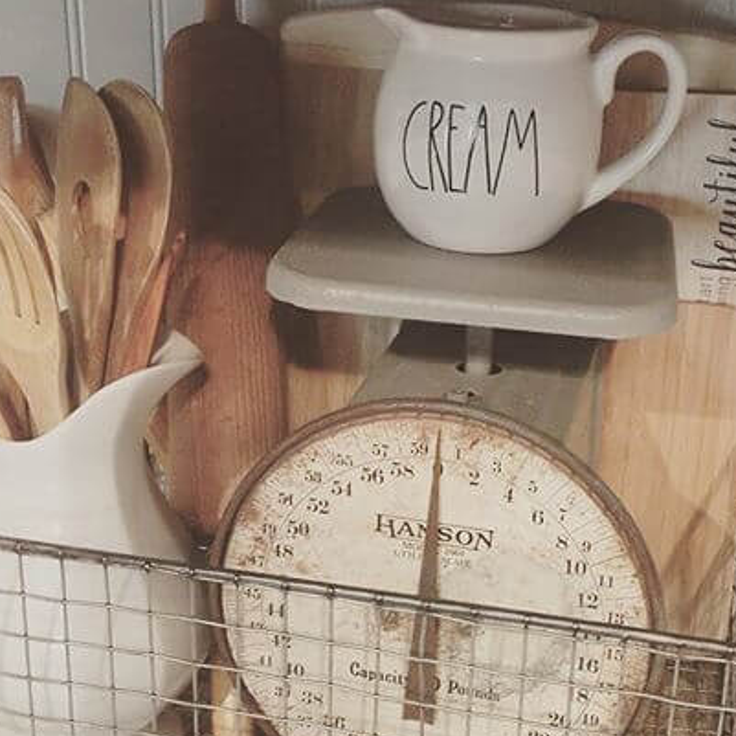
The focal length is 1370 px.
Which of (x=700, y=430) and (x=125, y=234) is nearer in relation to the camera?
(x=125, y=234)

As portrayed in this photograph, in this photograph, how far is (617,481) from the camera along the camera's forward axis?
3.12 ft

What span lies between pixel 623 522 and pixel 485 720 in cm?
14

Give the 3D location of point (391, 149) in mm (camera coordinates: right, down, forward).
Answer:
(13, -120, 760)

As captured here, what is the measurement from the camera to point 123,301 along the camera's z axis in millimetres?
738

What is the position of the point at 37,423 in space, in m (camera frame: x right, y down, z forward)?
(-0.18, 0.03, 0.74)

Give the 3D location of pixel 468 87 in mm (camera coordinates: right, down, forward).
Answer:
(53, -147, 725)

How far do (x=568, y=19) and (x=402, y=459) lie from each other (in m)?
0.26

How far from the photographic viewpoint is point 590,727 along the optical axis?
28.6 inches

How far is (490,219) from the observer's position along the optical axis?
0.75m

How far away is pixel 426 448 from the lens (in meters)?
0.72

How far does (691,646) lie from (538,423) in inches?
6.0

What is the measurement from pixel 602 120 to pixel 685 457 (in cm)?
25

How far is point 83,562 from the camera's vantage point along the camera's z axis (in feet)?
2.39

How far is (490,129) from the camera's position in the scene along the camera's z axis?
0.72 meters

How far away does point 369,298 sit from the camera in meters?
0.72

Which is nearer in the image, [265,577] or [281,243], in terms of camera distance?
[265,577]

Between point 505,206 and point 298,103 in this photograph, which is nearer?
point 505,206

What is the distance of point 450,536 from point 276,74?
36cm

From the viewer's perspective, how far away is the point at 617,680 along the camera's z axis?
0.72 meters

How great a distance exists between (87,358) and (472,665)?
261 mm
